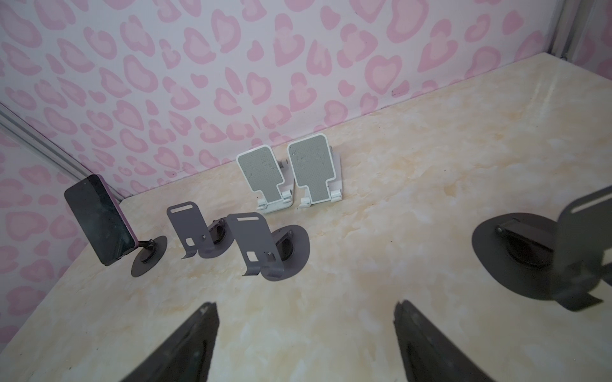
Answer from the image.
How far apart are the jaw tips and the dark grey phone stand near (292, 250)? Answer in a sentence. The gap from the gripper tips to the dark grey phone stand near (292, 250) is around 22.0 centimeters.
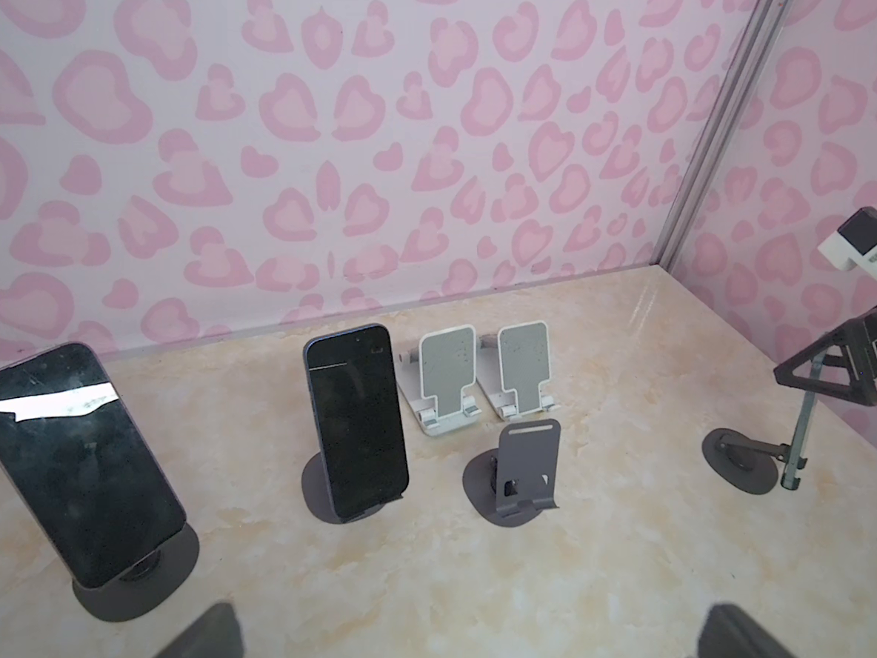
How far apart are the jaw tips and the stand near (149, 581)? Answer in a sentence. The gap from the gripper tips to the stand near (149, 581) is around 40.3 centimeters.
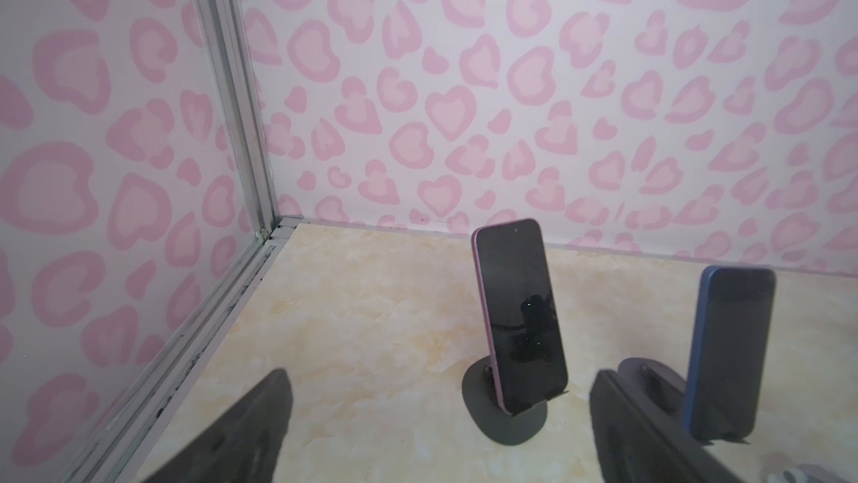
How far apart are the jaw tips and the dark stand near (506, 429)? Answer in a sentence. The gap from the gripper tips to the dark stand near (506, 429) is around 26.1 centimeters.
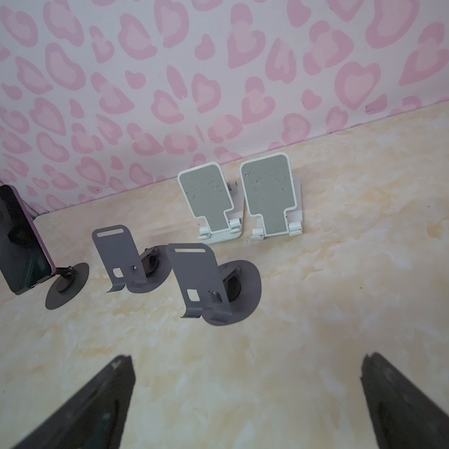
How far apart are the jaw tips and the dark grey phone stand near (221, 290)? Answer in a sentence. The gap from the gripper tips to the dark grey phone stand near (221, 290) is around 16.0 centimeters.
